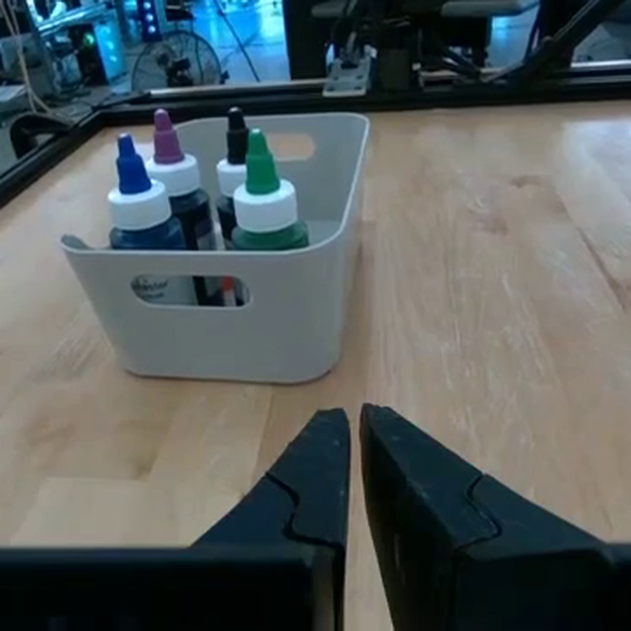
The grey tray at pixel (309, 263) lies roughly 14 centimetres from the fingertips.
